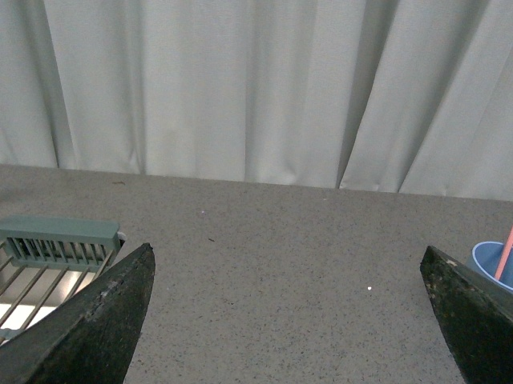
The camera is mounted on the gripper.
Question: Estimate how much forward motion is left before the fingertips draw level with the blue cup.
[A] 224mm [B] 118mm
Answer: [A] 224mm

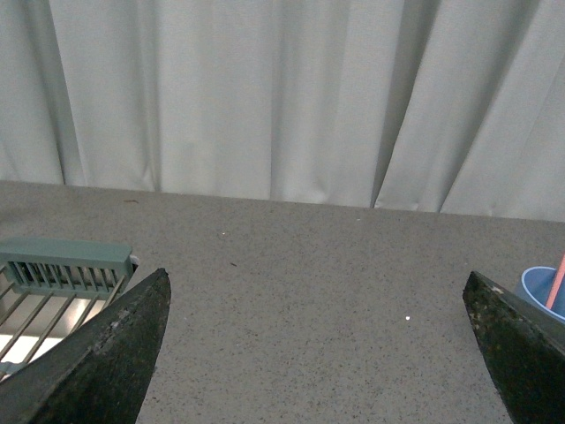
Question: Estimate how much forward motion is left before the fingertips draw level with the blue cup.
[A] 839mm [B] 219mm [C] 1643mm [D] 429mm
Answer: [B] 219mm

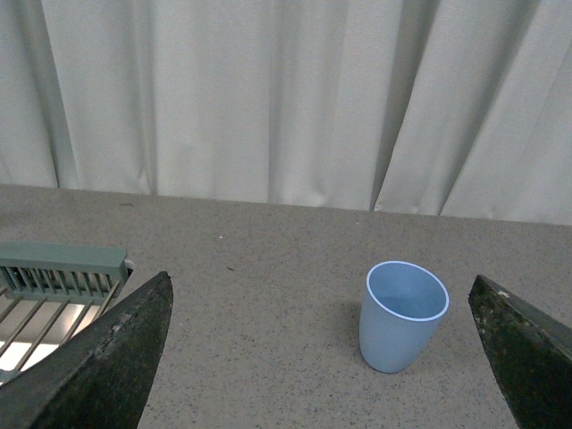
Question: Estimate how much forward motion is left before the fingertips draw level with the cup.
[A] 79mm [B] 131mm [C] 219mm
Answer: [C] 219mm

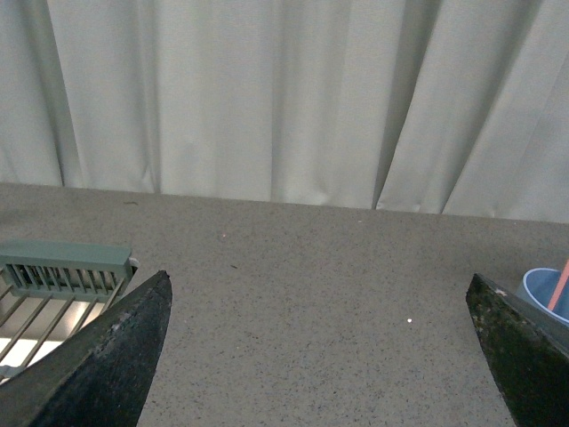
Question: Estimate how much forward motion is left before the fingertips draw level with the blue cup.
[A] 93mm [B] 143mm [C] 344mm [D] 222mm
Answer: [D] 222mm

